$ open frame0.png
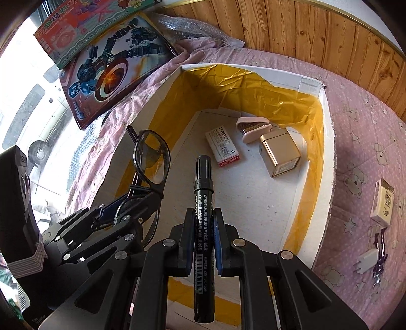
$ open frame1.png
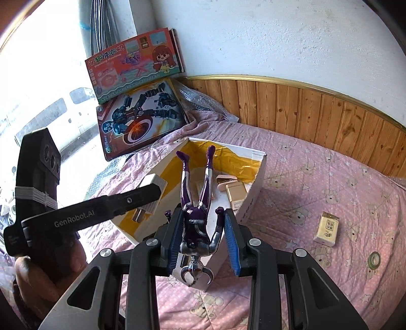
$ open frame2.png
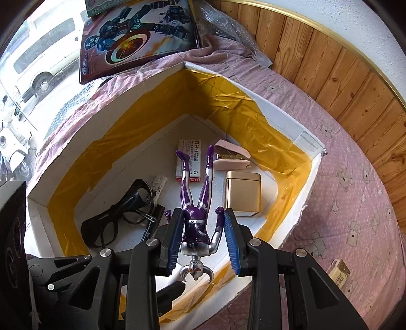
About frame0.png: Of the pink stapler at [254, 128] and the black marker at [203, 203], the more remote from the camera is the pink stapler.
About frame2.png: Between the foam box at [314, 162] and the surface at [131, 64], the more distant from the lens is the surface at [131, 64].
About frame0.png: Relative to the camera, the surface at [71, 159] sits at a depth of 16 inches.
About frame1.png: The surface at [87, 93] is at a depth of 113 inches.
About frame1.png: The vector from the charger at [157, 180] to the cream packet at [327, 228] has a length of 14 inches.
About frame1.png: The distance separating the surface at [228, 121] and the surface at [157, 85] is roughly 16 inches.
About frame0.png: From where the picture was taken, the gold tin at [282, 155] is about 7 inches away.
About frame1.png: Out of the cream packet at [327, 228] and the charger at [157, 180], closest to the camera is the charger.
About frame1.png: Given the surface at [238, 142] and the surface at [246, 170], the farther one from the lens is the surface at [238, 142].
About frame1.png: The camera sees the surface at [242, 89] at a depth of 23 inches.
